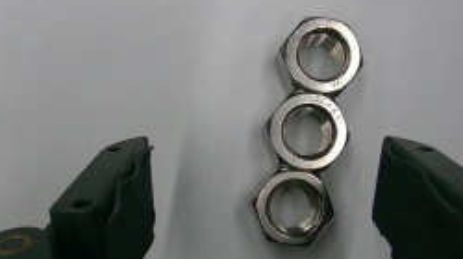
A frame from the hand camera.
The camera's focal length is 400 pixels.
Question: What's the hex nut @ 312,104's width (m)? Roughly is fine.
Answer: 0.02m, roughly.

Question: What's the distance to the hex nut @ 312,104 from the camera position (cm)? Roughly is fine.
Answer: 11cm or so.

